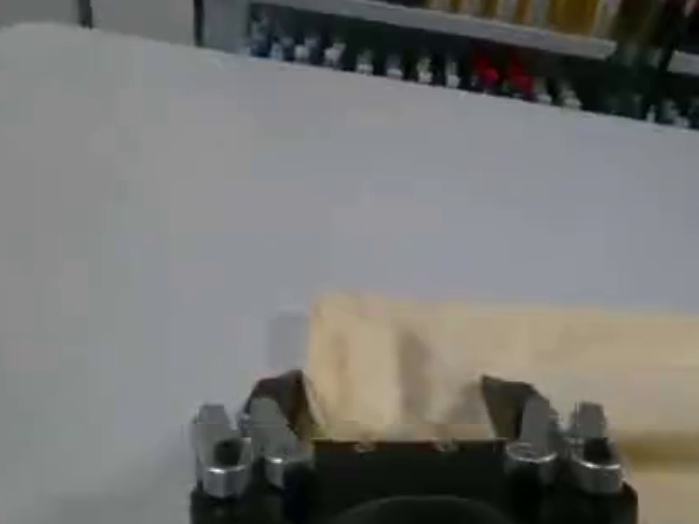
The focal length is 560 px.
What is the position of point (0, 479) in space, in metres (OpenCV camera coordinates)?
(-0.114, 0.071, 0.185)

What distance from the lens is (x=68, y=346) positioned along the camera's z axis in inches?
9.24

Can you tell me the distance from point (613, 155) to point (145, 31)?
1879 mm

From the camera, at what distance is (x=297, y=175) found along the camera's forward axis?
385 mm

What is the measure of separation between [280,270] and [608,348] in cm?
17.0

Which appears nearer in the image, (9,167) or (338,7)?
(9,167)

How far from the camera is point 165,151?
0.390 metres

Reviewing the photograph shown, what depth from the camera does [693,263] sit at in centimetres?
36.0

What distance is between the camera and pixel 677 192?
445 millimetres

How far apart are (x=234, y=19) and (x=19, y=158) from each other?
1131 millimetres

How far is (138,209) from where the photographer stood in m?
0.326

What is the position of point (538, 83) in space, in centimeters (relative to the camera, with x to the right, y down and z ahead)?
(48.2, -45.3, 140.4)

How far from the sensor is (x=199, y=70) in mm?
524

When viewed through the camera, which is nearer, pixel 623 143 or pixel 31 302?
pixel 31 302

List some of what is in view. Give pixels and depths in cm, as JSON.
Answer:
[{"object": "shirt", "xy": [631, 377], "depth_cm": 26.0}]

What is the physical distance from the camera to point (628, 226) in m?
0.388

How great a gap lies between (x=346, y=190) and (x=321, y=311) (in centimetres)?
12.9

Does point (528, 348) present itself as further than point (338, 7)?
No
